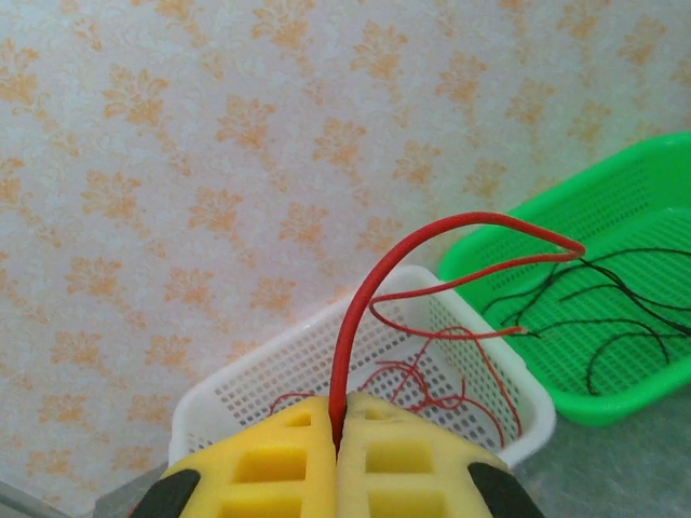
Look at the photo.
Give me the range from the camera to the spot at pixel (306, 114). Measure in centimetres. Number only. 40.8
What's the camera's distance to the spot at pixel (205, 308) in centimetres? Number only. 48.6
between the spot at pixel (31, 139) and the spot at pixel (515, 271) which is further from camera spot at pixel (515, 271)
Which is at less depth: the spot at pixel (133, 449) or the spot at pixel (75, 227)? spot at pixel (75, 227)
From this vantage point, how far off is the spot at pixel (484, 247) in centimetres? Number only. 52.9
